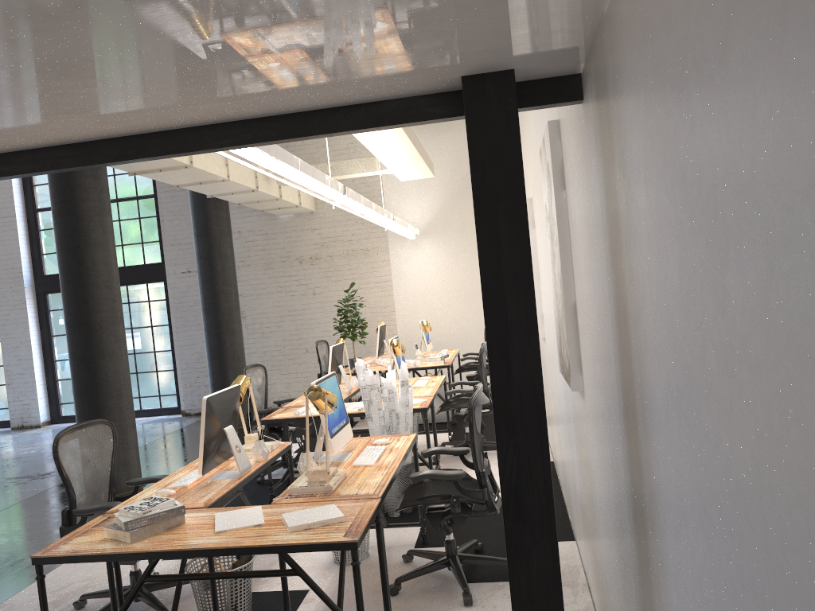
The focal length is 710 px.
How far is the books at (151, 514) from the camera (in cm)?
308.8
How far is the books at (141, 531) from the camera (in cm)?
309.2
